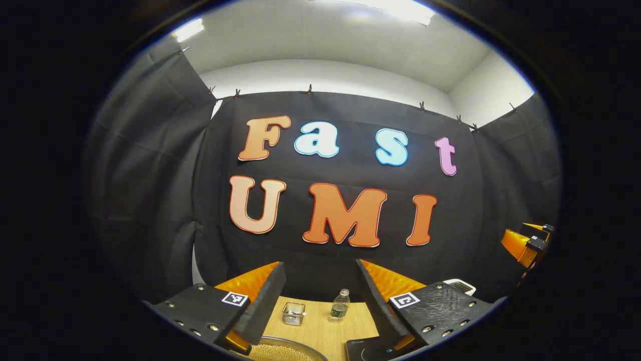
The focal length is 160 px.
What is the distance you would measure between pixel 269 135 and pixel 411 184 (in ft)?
2.215

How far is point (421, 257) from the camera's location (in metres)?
0.478

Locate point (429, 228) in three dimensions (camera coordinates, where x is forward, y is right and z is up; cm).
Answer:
(50.7, 43.6, -20.6)

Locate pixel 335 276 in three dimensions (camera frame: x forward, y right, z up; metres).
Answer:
(0.547, 0.062, -0.426)

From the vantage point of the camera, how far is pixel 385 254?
0.520 m

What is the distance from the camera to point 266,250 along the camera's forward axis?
61.2 centimetres

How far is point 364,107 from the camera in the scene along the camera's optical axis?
27.94 inches

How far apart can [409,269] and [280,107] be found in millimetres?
1049

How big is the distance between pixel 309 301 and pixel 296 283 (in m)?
0.119

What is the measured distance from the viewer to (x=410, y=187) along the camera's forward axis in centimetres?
57.1

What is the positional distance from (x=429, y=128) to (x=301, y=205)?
0.773 meters

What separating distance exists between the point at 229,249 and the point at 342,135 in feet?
2.703

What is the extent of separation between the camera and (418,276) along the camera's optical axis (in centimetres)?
45.2

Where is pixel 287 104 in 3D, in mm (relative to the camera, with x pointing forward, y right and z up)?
(739, -173, 475)

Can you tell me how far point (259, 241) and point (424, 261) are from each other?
702 mm

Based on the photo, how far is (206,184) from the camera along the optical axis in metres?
0.690

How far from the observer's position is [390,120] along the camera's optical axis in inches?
27.43

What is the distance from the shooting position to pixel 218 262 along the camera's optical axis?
615 millimetres
